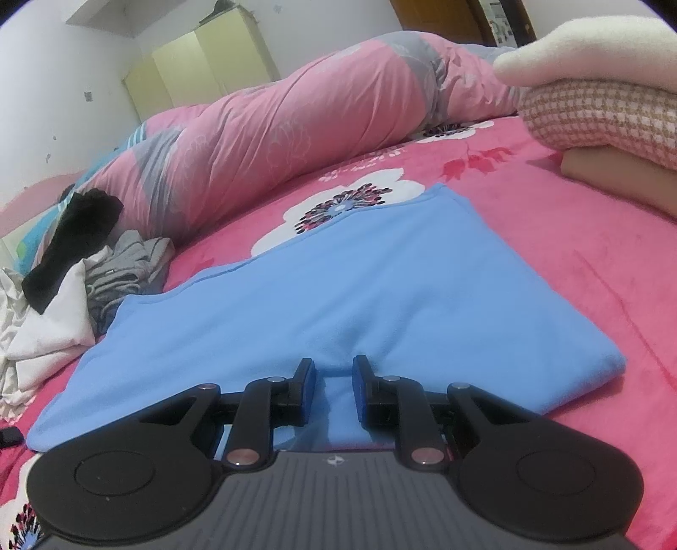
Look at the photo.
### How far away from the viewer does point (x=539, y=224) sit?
I'd say 21.7 centimeters.

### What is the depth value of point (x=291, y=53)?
About 191.7 centimeters from the camera.

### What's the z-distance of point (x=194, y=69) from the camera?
It's 162.4 centimeters away.

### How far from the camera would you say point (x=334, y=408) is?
I'd estimate 12.6 centimeters.

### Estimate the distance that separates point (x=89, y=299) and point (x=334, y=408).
Straight line: 49.3 centimeters.

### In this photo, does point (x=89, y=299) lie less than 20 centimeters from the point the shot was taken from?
no

